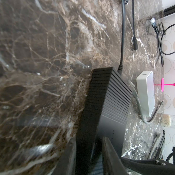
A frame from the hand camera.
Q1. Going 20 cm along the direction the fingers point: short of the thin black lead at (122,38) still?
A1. no

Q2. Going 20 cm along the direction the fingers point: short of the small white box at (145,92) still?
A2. no

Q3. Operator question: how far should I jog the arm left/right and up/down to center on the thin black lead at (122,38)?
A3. Go 6.6 cm right and 8.3 cm up.

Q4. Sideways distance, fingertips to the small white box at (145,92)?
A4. Something like 14.1 cm right.

